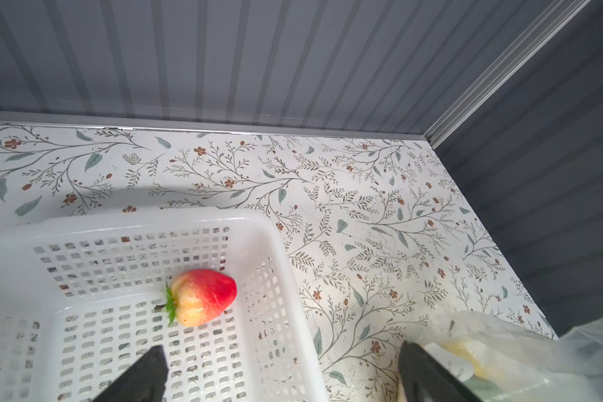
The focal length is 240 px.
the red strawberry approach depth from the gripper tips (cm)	14
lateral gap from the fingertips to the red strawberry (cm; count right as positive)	-8
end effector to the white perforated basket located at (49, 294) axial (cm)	13
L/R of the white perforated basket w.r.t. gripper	left
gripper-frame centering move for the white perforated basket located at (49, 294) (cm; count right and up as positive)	-24, -9
